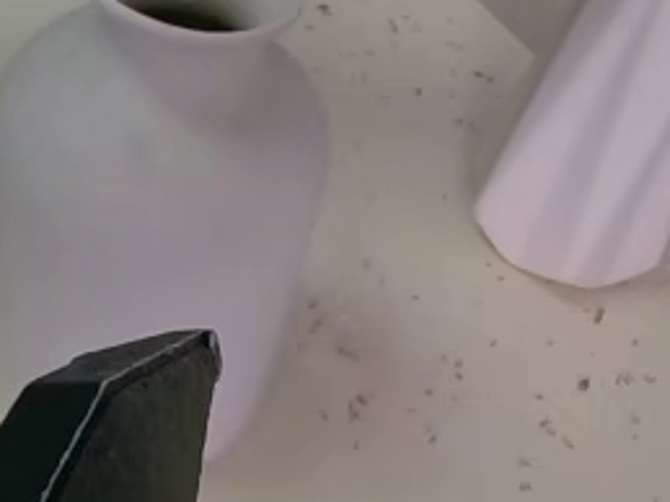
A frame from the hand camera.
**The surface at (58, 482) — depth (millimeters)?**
About 69 millimeters.

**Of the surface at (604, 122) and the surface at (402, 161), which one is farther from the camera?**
The surface at (402, 161).

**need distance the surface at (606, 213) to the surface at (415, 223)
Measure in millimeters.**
About 74 millimeters.

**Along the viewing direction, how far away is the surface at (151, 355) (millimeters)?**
About 92 millimeters.

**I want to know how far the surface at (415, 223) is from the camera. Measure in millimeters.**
About 385 millimeters.

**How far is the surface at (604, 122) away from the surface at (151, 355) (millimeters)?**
About 258 millimeters.

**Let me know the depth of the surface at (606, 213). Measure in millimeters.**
About 347 millimeters.

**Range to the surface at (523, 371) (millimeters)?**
About 349 millimeters.

